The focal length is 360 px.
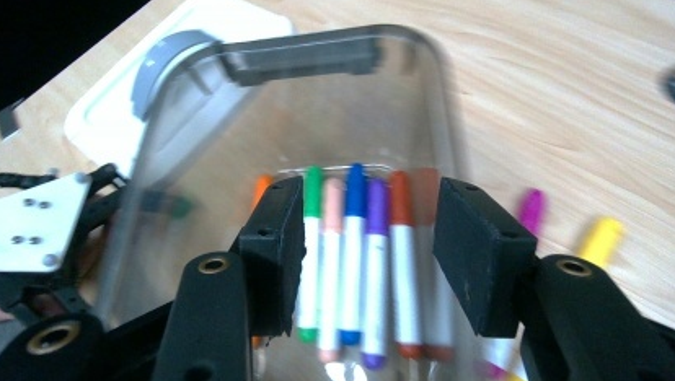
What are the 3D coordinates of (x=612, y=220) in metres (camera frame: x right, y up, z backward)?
(0.190, -0.021, -0.244)

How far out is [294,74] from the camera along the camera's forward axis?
0.733 feet

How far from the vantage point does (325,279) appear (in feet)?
0.829

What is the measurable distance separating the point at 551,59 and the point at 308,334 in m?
0.313

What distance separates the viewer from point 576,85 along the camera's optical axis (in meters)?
0.304

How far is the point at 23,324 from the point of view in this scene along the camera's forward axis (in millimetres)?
217

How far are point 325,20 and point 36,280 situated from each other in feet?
1.132

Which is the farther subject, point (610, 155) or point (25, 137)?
point (25, 137)

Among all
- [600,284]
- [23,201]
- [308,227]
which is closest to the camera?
[600,284]

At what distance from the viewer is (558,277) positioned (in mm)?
67

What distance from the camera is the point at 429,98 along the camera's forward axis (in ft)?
0.575

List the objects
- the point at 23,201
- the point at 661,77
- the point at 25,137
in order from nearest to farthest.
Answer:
the point at 23,201, the point at 661,77, the point at 25,137

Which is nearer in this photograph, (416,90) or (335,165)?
(416,90)

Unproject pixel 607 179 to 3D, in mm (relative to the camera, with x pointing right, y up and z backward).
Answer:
(204, 8, -267)

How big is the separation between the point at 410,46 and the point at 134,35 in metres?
0.401

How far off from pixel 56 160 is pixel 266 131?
23.8cm

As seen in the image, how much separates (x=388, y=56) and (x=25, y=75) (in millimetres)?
590

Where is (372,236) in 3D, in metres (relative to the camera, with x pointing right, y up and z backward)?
(0.025, -0.034, -0.259)

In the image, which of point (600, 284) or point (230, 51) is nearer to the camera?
point (600, 284)

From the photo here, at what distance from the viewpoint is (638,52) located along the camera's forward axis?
30.6cm

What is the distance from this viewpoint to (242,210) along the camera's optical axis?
12.23 inches

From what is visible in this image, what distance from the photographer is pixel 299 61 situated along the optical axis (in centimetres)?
21.4

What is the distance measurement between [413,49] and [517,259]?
0.151 meters
